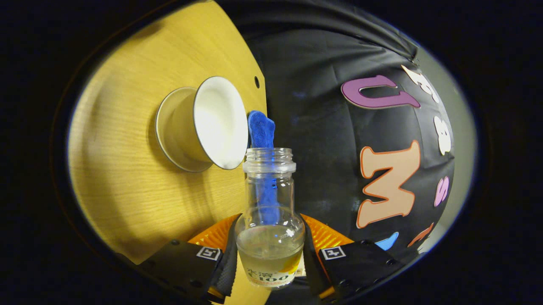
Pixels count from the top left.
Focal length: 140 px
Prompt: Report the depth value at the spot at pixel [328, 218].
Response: 43.3 cm

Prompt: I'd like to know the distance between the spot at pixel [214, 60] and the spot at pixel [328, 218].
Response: 65.9 cm

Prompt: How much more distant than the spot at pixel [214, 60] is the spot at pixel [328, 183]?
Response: 23.9 cm

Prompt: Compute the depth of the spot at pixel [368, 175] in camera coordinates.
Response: 39.6 cm

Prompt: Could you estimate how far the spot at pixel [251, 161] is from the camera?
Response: 9.8 cm

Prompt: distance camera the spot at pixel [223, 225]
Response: 10.6 cm

